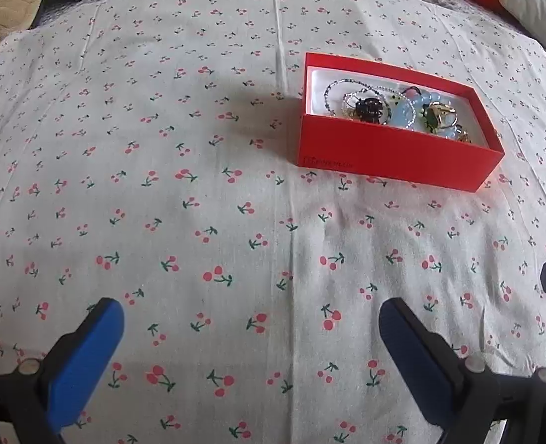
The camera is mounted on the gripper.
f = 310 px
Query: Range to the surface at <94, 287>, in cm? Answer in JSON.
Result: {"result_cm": 18.0}
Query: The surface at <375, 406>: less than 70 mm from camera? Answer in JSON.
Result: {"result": false}
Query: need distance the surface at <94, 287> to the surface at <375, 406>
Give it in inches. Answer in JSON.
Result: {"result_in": 7.7}
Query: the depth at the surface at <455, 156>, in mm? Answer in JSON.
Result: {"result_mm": 210}
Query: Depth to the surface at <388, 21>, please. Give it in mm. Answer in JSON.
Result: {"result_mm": 370}
